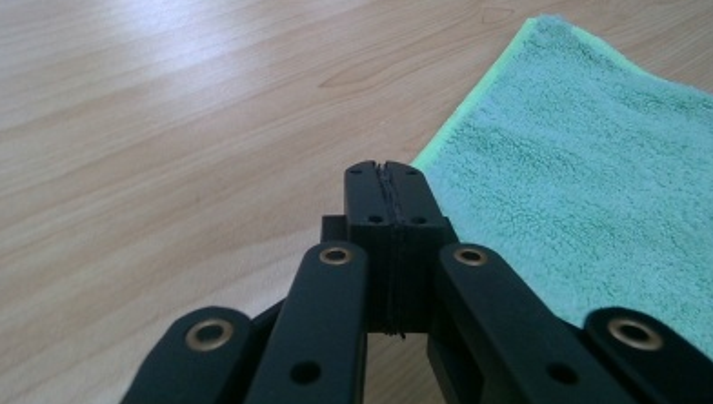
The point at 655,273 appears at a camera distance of 16.3 centimeters.
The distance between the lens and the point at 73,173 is 15.7 centimeters.
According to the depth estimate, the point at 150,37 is 20.8 centimeters from the camera.
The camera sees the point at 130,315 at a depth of 13.1 centimeters.
